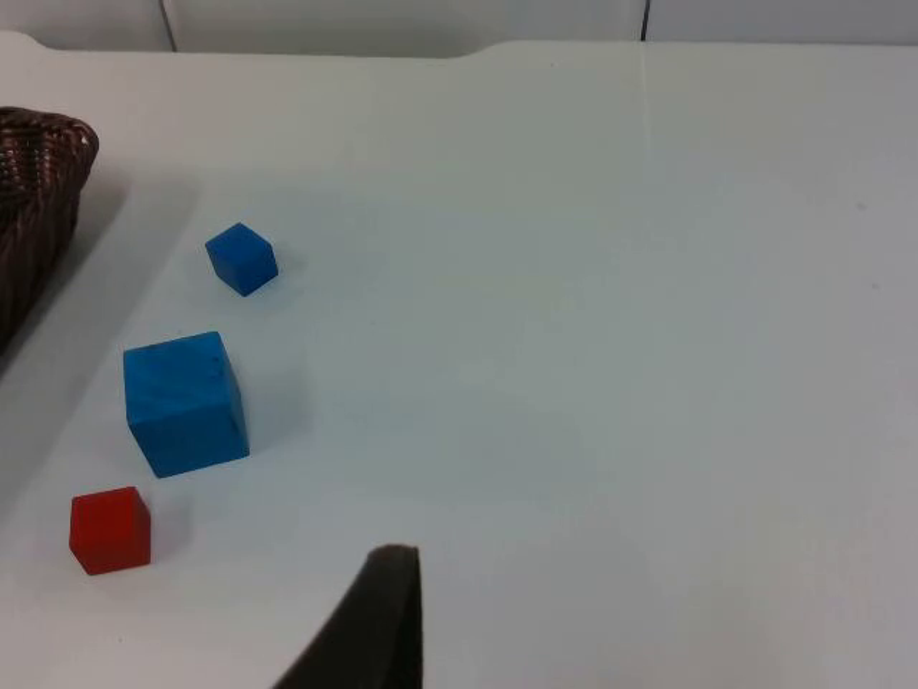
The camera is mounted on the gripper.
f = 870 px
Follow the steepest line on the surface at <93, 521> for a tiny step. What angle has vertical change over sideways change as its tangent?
About 1 degree
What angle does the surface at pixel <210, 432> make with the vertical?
About 1 degree
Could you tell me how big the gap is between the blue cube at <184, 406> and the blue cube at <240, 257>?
About 3 inches
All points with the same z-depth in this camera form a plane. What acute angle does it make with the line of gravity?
About 48 degrees
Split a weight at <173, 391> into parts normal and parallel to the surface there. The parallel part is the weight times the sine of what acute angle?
About 2 degrees
